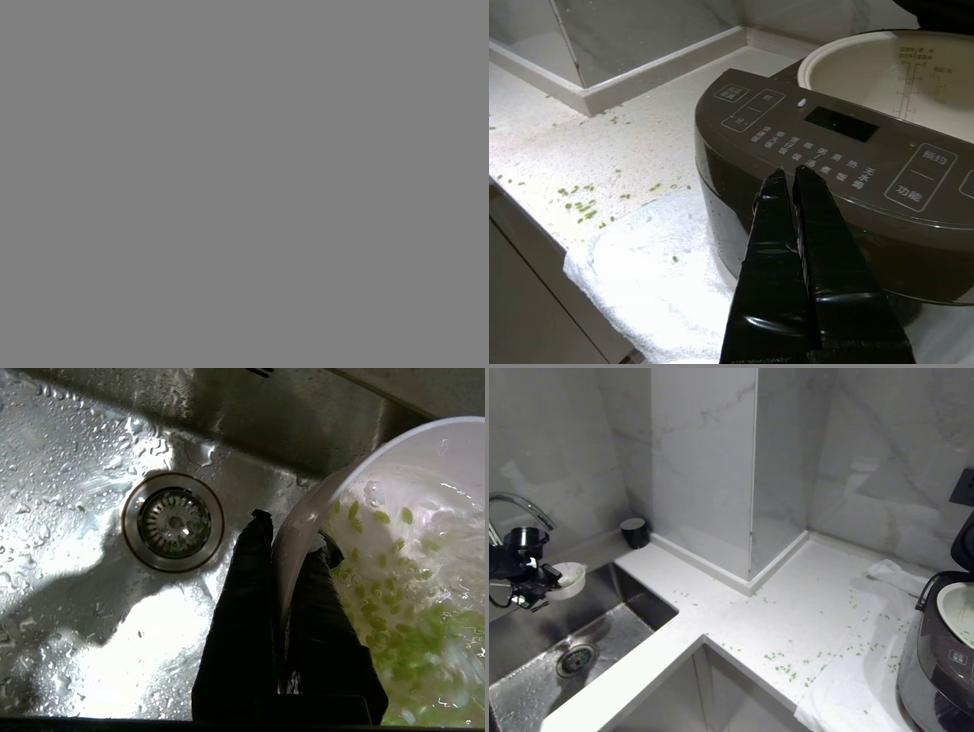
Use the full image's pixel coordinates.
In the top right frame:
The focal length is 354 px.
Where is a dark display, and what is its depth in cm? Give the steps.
Pixel: (840, 124)
Edges: (810, 112), (872, 135)
Size in pixels = √((872 − 810)² + (135 − 112)²) = 66 px
Physical size ≈ 4.0 cm
Distance = focal length × physical size / size in pixels = 354 × 4.0 / 66 = 21.5 cm
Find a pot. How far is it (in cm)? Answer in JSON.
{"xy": [964, 89], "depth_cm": 39.1}
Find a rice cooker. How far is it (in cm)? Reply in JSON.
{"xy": [886, 216], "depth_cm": 15.9}
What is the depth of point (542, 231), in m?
0.444
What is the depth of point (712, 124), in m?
0.221
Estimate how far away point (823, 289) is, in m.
0.082
